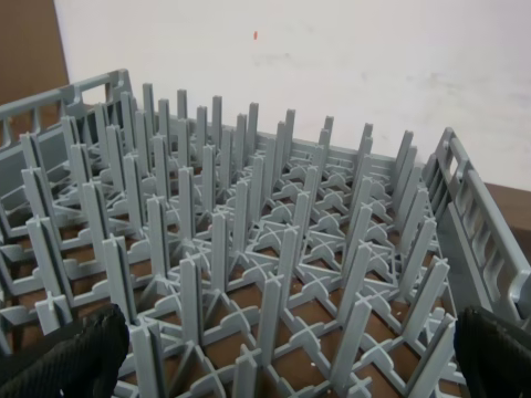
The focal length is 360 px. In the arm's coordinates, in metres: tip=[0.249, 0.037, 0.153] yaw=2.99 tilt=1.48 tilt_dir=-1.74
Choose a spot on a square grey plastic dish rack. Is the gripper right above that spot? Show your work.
Square grey plastic dish rack: pixel (248, 226)
Going straight down, the gripper lands: below the picture
Gap right in the picture ≈ -0.021 m
Gap up in the picture ≈ 0.223 m
Picture right, in the arm's axes = (cos(yaw), sin(yaw)) = (cos(2.99), sin(2.99)) = (-0.989, 0.151)
Picture up, in the arm's axes = (-sin(yaw), cos(yaw)) = (-0.151, -0.989)
Move = gap right × picture right + gap up × picture up = -0.021 × (-0.989, 0.151) + 0.223 × (-0.151, -0.989) = (-0.013, -0.224) m
New position = tip + move = (0.249, 0.037) + (-0.013, -0.224) = (0.236, -0.187) m
Distance to move = √((-0.013)² + (-0.224)²) = 0.224 m
Lined up (within 0.02 m)? 0.224 ≥ 0.02, so no
